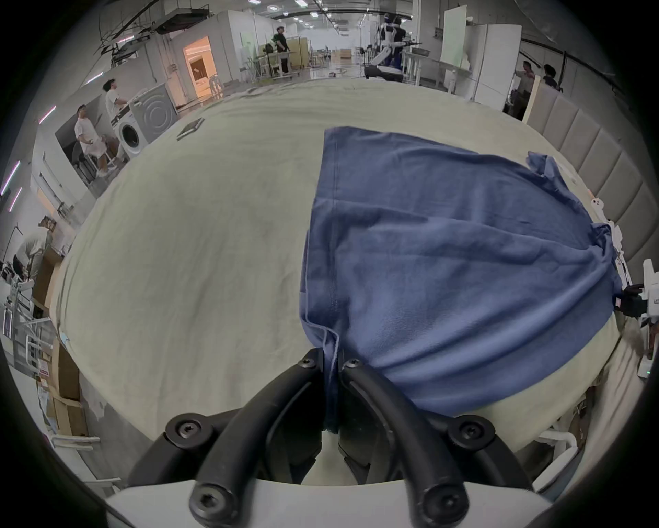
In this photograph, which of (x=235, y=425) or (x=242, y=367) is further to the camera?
(x=242, y=367)

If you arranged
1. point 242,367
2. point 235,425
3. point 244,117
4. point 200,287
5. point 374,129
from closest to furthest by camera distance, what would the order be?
point 235,425 < point 242,367 < point 200,287 < point 374,129 < point 244,117

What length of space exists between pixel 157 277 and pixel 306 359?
0.173 m

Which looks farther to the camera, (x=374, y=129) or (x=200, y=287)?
(x=374, y=129)

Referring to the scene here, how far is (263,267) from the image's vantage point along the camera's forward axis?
14.5 cm

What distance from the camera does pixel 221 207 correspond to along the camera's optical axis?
0.185 meters

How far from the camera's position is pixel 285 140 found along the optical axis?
0.839ft

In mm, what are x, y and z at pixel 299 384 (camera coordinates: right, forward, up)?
(-13, 72, -51)

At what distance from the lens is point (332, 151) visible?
8.90 inches

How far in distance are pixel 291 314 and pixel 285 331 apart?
0.012 meters

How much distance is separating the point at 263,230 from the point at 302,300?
76 mm

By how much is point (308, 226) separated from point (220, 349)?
0.386 ft

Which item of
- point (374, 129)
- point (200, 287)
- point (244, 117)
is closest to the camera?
point (200, 287)

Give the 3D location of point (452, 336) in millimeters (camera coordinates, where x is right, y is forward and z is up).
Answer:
(84, 112, -49)

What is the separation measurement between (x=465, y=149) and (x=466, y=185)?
0.125 metres

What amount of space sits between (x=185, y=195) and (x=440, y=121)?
0.501m

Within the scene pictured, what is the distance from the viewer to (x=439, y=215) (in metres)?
0.165

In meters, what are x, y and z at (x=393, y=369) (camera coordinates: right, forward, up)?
(0.041, 0.110, -0.067)

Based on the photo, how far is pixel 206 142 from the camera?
1.000 feet

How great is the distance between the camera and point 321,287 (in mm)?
133

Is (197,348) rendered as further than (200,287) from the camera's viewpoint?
No

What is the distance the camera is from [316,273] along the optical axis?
0.139 metres

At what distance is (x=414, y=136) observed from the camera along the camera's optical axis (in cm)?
24.5
